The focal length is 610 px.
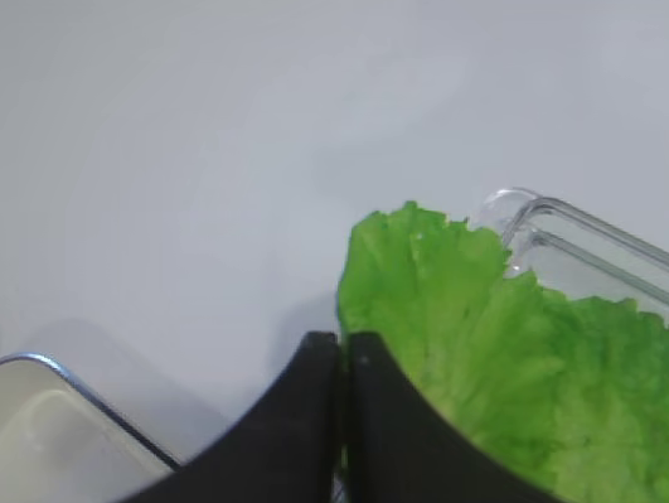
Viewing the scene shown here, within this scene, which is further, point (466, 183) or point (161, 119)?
point (161, 119)

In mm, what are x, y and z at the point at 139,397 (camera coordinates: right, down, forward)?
(-85, 64, 272)

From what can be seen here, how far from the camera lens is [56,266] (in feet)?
1.016

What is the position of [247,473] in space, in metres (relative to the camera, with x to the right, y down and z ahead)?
(-0.010, 0.024, 0.068)

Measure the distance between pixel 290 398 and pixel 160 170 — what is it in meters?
0.250

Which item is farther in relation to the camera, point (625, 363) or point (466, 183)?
point (466, 183)

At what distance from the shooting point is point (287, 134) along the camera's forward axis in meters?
0.306

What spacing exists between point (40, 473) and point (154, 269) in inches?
3.92

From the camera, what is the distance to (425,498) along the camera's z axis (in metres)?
0.062

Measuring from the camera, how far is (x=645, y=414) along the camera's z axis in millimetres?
188

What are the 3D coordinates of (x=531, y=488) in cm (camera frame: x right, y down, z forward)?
(2.1, 2.5, 6.5)

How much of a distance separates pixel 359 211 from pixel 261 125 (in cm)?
7.4

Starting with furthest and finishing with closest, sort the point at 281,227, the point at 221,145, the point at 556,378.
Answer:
the point at 221,145 > the point at 281,227 > the point at 556,378

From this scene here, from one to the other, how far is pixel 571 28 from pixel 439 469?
274mm

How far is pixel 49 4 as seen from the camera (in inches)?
15.28

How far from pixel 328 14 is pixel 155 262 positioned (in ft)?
0.522

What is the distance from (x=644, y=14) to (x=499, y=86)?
0.073 m

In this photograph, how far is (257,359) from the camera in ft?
0.871

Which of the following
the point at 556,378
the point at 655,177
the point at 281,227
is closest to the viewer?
the point at 556,378

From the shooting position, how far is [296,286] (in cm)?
27.4

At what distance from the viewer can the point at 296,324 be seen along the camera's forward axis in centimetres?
26.7

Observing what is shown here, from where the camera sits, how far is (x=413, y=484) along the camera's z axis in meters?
0.066

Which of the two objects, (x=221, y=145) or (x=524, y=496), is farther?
(x=221, y=145)
